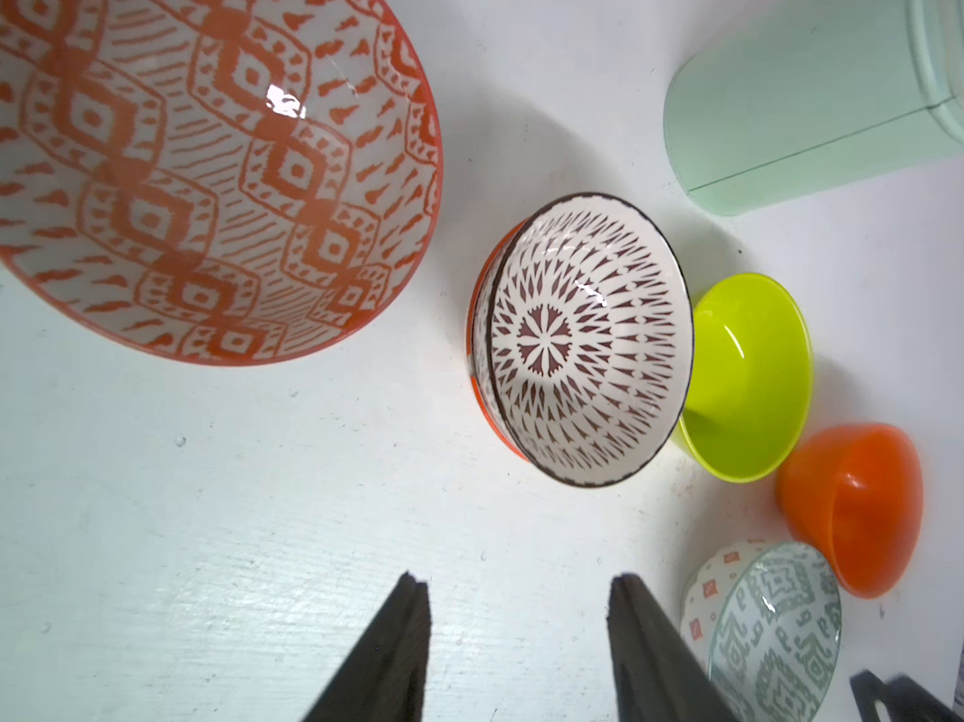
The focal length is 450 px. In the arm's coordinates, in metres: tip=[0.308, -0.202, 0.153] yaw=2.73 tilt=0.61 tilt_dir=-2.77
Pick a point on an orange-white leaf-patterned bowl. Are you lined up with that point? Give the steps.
Orange-white leaf-patterned bowl: pixel (179, 108)
Going straight down, the gripper lands at: (394, 432)
Offset right in the picture ≈ -0.075 m
Offset up in the picture ≈ 0.120 m
Picture right, in the arm's axes = (cos(yaw), sin(yaw)) = (cos(2.73), sin(2.73)) = (-0.916, 0.400)
Picture up, in the arm's axes = (-sin(yaw), cos(yaw)) = (-0.400, -0.916)
Move = offset right × picture right + offset up × picture up = -0.075 × (-0.916, 0.400) + 0.120 × (-0.400, -0.916) = (0.021, -0.140) m
Goal = tip + move = (0.308, -0.202) + (0.021, -0.140) = (0.329, -0.342) m
Distance to move = √(0.021² + (-0.140)²) = 0.142 m
Lined up (within 0.02 m)? 0.142 ≥ 0.02, so no
